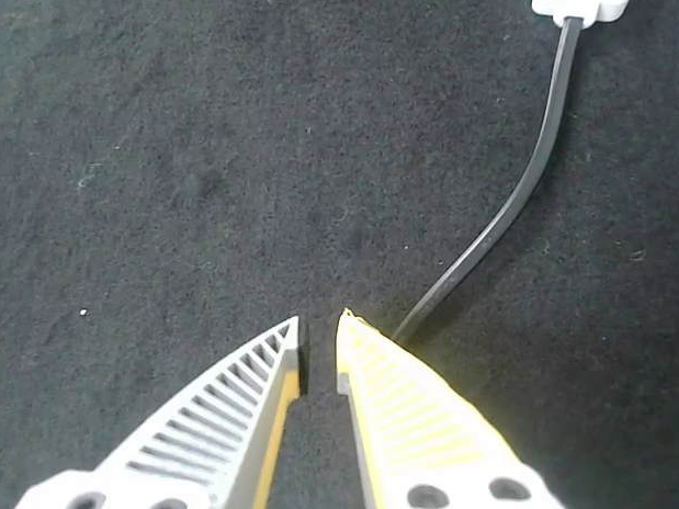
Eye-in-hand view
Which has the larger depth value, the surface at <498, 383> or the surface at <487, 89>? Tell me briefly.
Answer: That's the surface at <487, 89>.
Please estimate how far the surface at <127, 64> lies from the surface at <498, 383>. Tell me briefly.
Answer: About 185 mm apart.
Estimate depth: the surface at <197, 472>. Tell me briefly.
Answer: 80 mm, roughly.
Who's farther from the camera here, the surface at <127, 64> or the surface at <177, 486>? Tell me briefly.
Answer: It would be the surface at <127, 64>.
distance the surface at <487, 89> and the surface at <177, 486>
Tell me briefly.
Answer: I'd say 148 mm.
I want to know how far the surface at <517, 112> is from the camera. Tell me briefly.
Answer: I'd say 163 mm.
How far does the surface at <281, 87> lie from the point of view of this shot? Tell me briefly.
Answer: The depth is 185 mm.
